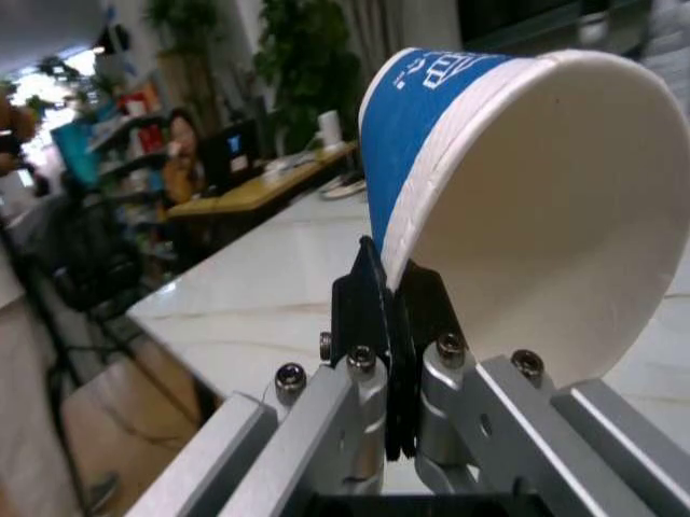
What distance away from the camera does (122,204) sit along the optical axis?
340.5 centimetres

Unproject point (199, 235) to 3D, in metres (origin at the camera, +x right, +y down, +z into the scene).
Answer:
(-0.927, -0.113, 2.260)

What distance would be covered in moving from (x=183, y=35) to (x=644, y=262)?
3.909m

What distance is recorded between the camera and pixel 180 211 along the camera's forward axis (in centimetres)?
204.4

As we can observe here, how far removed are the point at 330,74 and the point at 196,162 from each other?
1.175 m

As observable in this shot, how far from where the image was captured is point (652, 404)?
0.261 meters

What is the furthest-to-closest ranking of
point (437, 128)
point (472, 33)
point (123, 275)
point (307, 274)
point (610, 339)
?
1. point (123, 275)
2. point (472, 33)
3. point (307, 274)
4. point (610, 339)
5. point (437, 128)

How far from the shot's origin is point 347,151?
1942 mm

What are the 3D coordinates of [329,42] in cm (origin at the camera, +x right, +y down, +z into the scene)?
(-10.3, -124.3, 267.2)

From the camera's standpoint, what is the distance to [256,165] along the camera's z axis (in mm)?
2085

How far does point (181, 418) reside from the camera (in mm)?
1792

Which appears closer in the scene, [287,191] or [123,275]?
[287,191]

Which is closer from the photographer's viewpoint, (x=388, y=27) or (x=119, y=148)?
(x=388, y=27)

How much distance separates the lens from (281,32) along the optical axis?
275.4cm

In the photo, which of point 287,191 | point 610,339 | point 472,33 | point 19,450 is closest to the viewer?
point 610,339

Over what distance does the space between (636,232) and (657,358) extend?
8.78 inches

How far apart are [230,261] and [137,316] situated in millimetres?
220

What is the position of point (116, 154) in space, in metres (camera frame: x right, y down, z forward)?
(-2.194, -0.756, 3.359)

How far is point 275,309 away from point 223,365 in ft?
0.378

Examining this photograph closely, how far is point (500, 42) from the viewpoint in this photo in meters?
2.112

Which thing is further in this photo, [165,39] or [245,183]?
[165,39]

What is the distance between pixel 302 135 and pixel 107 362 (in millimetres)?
1995

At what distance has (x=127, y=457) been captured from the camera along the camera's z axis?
1.684 meters
